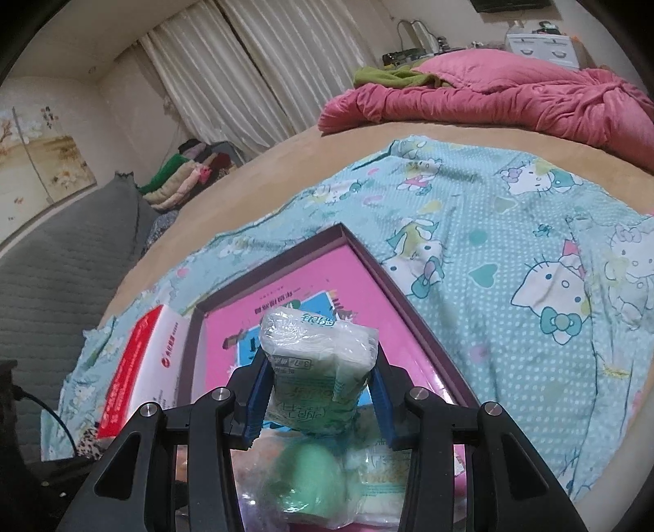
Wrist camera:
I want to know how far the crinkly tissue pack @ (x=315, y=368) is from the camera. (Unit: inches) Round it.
It's 4 inches away.
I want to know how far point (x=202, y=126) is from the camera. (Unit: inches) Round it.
It's 81 inches away.
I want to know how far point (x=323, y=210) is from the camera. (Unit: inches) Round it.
It's 16 inches away.
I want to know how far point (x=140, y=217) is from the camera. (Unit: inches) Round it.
It's 53 inches away.
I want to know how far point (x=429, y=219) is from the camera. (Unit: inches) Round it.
It's 10 inches away.
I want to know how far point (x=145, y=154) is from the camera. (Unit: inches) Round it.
It's 79 inches away.
